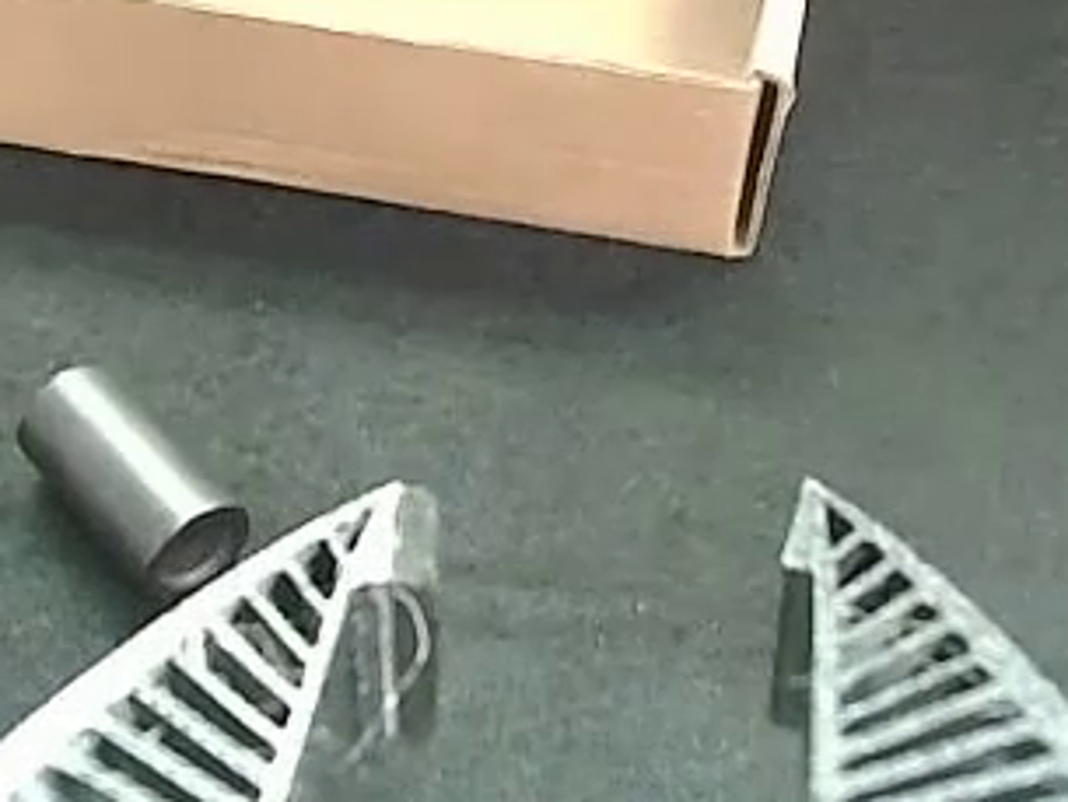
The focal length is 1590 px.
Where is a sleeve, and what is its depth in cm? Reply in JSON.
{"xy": [131, 481], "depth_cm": 22.6}
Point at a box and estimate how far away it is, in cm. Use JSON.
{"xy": [341, 117], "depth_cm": 26.7}
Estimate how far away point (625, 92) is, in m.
0.25
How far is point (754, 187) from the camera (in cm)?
26.6
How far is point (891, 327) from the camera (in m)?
0.27
